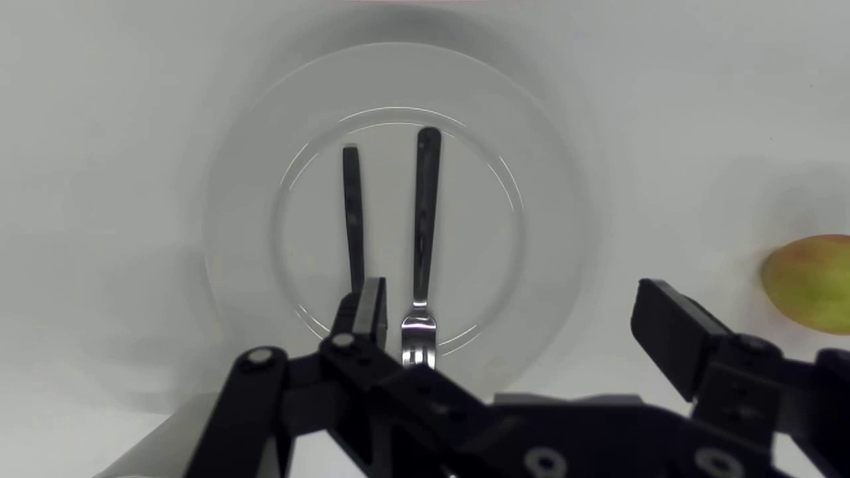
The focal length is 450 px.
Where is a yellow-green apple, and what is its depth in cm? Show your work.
Pixel: (813, 286)
Opposite edges: (804, 238), (804, 326)
Size in pixels = 326 - 238 = 88 px
Actual size ~ 6.1 cm
Depth = focal length * actual size / size in pixels = 450 * 6.1 / 88 = 31.2 cm
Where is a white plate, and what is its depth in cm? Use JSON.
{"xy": [391, 213], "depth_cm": 31.7}
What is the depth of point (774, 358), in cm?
11.1
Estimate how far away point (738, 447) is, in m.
0.074
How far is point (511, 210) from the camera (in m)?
0.320
